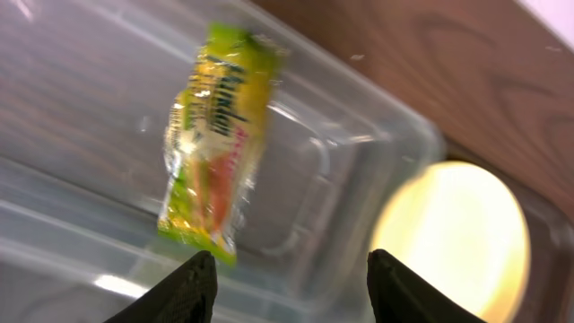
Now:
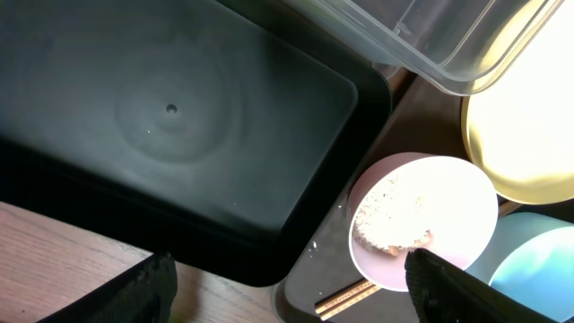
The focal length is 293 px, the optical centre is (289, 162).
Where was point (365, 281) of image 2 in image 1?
out of view
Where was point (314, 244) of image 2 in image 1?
out of view
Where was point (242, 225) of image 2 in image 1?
out of view
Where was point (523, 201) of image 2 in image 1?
out of view
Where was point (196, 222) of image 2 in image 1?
out of view
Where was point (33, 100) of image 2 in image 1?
out of view
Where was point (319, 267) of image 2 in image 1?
out of view
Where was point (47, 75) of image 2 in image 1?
out of view
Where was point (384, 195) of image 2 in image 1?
out of view
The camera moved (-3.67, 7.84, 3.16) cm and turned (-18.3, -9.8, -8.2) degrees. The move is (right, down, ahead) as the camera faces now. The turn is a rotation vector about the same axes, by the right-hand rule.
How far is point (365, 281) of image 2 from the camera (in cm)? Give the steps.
Same point in image 1: out of view, so can't triangulate
Estimated depth ≈ 29.4 cm
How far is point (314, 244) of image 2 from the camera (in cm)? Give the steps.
Same point in image 1: out of view, so can't triangulate
Estimated depth ≈ 27.3 cm
